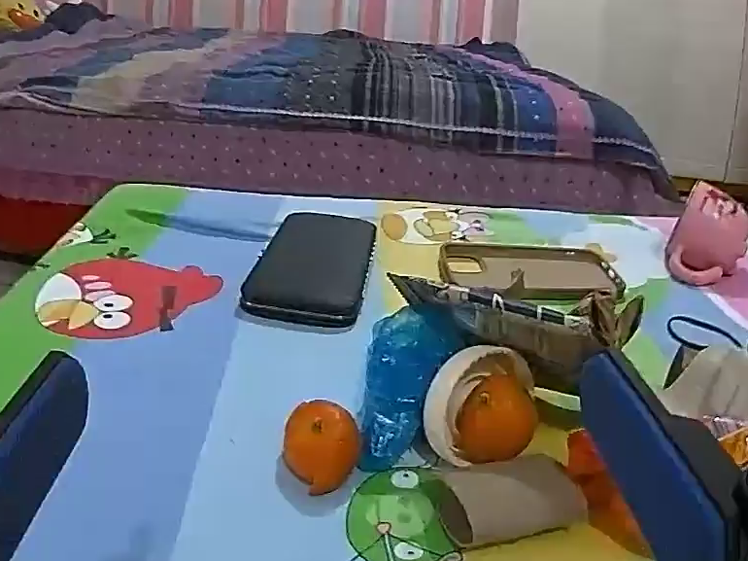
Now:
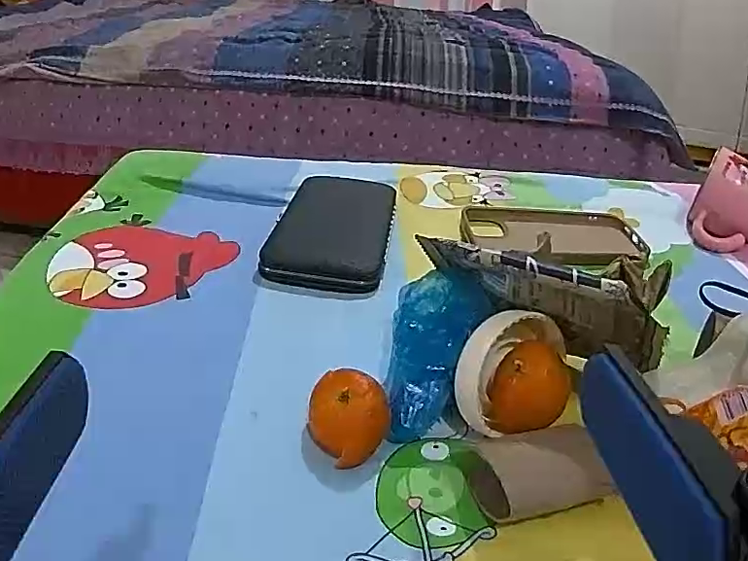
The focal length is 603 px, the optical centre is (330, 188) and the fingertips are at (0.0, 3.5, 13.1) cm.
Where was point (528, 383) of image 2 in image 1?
[494, 415]
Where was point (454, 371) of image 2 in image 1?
[423, 404]
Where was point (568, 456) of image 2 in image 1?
[531, 485]
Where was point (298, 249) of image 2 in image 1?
[279, 284]
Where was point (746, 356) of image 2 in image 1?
[712, 388]
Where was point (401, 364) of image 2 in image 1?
[373, 396]
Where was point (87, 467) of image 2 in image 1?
[76, 491]
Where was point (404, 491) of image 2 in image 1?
[374, 517]
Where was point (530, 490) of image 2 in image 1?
[495, 518]
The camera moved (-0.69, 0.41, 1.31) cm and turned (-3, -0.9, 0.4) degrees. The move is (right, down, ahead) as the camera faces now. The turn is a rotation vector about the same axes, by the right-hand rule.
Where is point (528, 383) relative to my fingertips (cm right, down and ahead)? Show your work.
In image 1: (494, 415)
Lens distortion: too large to triangulate
Depth by eye ≈ 24.0 cm
Right of the camera ≈ 8.6 cm
Down from the camera ≈ 8.4 cm
Offset = (right, down, depth) − fingertips = (8.6, 8.4, 24.0) − (0.0, 3.5, 13.1) = (8.6, 4.9, 10.9) cm
If I closed now, would that point be between the fingertips? no
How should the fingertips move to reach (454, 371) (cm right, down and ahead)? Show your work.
In image 1: (423, 404)
Lens distortion: small
Corrected for the turn = (423, 404) rotated by (3, 0.9, -0.4) degrees = (432, 369)
Shift in x = 432 − 454 = -22 px
Pixels from centre = 432 − 330 = 102 px
Depth = (focal length × move right − pixels from centre × move ahead) ÷ shift = (603 × (-0.69) − 102 × 1.31) ÷ (-22) = (-416.07 − 133.62) ÷ (-22) = -549.69 ÷ (-22) = 25.0 cm
Right of the camera ≈ 5.4 cm
Down from the camera ≈ 8.0 cm
Offset = (right, down, depth) − fingertips = (5.4, 8.0, 25.0) − (0.0, 3.5, 13.1) = (5.4, 4.5, 11.9) cm
If I closed now, would that point be between the fingertips? no
